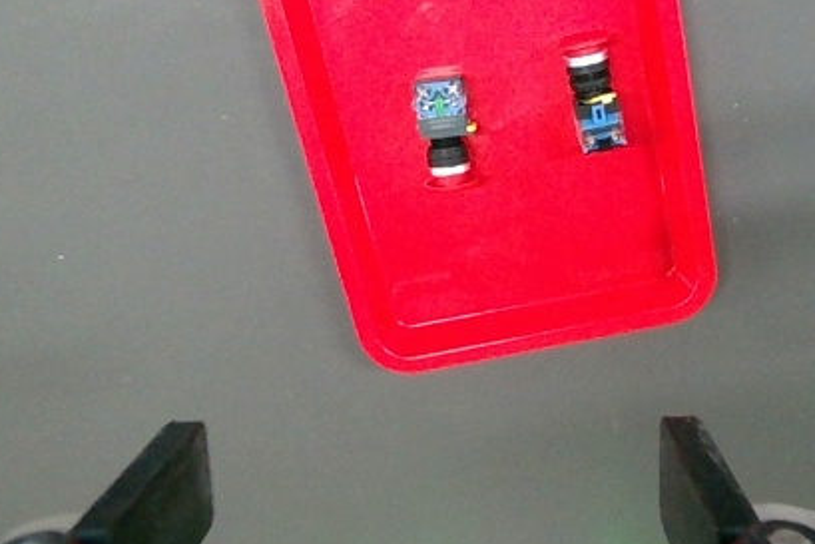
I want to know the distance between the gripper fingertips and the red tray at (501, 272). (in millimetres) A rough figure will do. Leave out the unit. 419
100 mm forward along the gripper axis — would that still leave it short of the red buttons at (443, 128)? yes
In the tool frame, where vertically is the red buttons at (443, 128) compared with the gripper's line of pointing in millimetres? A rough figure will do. 64 up
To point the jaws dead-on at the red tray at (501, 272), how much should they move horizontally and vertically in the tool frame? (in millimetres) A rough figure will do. 21 right / 45 down
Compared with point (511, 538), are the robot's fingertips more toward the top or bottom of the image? top
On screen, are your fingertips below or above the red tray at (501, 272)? below
